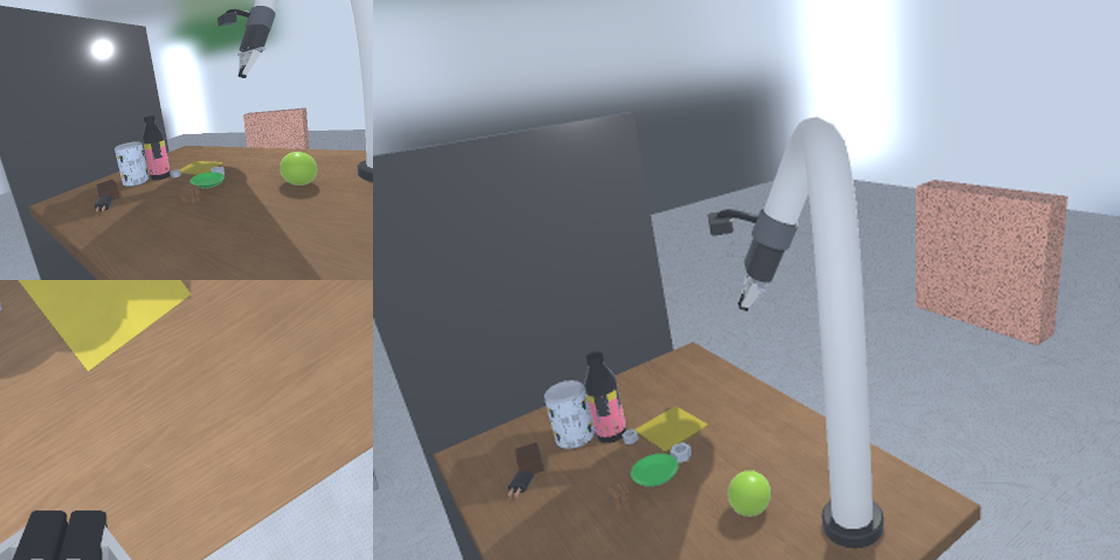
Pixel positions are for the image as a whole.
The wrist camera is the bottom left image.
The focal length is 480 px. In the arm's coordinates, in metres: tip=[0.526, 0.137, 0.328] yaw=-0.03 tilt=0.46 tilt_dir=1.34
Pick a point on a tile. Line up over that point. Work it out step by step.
Tile: pixel (98, 280)
Going straight down, the gripper lands at: (86, 491)
Offset right in the picture ~ 0.009 m
Offset up in the picture ~ 0.163 m
Picture right, in the arm's axes = (cos(yaw), sin(yaw)) = (cos(-0.03), sin(-0.03)) = (1.000, -0.030)
Picture up, in the arm's axes = (-sin(yaw), cos(yaw)) = (0.030, 1.000)
Move = offset right * picture right + offset up * picture up = 0.009 * (1.000, -0.030) + 0.163 * (0.030, 1.000) = (0.014, 0.163) m
Goal = tip + move = (0.526, 0.137) + (0.014, 0.163) = (0.540, 0.300) m
Distance to move = sqrt(0.014**2 + 0.163**2) = 0.164 m
Lined up before the move (within 0.02 m)? 0.164 >= 0.02, so no
